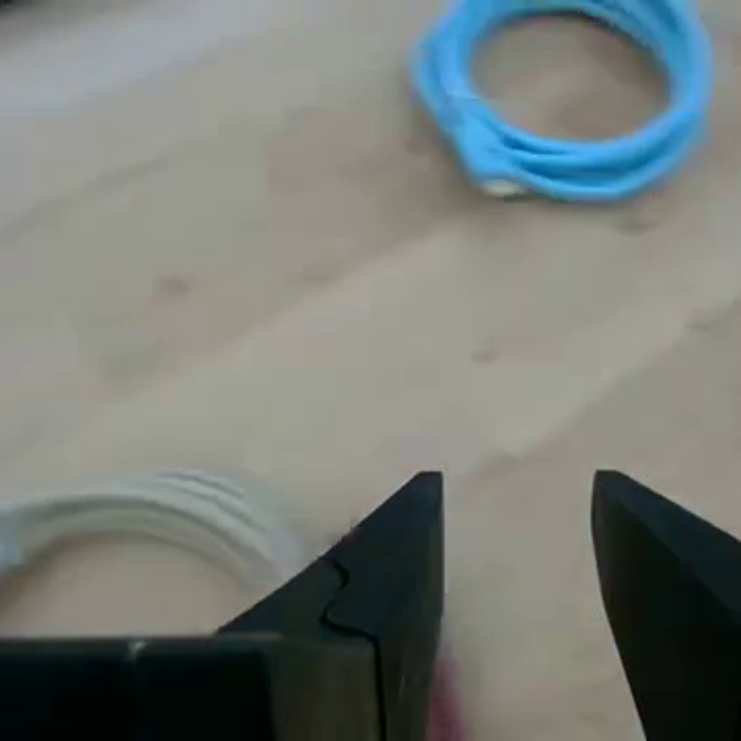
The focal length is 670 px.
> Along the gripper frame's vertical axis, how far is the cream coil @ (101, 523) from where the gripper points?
In the end effector's frame, the vertical correction needed to align with the cream coil @ (101, 523) is 62 mm down.
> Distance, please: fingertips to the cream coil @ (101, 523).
The fingertips are 164 mm from the cream coil @ (101, 523).
